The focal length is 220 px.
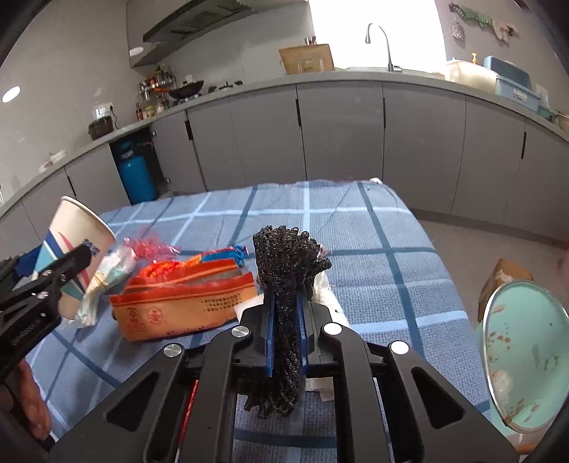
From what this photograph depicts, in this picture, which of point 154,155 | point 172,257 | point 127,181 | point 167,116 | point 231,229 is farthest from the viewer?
point 154,155

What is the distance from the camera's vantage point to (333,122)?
37.80 inches

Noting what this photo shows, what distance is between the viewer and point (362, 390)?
4.4 centimetres

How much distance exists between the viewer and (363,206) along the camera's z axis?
0.341 meters

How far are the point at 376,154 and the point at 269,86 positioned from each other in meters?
0.651

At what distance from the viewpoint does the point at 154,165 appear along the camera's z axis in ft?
5.501

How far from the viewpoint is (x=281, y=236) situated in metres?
0.129

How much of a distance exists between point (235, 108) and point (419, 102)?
0.980 metres

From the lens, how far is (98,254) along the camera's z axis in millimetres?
132

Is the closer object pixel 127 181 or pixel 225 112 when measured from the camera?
pixel 225 112

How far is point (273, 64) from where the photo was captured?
4.313ft

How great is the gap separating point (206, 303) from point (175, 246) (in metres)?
0.158

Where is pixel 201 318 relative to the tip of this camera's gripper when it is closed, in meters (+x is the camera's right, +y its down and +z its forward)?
(-0.078, 0.045, 0.061)

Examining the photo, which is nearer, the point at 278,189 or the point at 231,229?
the point at 231,229

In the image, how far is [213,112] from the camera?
1175 mm

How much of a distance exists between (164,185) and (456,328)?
83.96 inches

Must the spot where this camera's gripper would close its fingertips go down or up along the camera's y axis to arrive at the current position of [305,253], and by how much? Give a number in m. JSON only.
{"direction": "up", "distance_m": 0.026}

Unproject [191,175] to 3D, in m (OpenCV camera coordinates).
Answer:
(-0.696, -0.453, 1.559)

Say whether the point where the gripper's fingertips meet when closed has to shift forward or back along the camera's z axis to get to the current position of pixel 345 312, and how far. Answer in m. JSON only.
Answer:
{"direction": "forward", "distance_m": 0.067}

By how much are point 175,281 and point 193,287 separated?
0.92 inches

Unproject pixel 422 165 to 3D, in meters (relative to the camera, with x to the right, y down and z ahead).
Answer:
(0.692, -0.334, 0.883)

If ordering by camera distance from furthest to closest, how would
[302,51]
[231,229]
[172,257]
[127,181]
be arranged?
1. [127,181]
2. [302,51]
3. [231,229]
4. [172,257]

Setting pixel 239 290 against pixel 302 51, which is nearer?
pixel 239 290

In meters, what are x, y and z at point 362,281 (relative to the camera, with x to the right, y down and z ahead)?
(0.088, 0.051, 0.223)

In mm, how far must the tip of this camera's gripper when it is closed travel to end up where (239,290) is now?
77

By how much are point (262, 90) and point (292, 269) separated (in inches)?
46.13

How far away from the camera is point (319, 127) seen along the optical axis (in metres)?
1.005
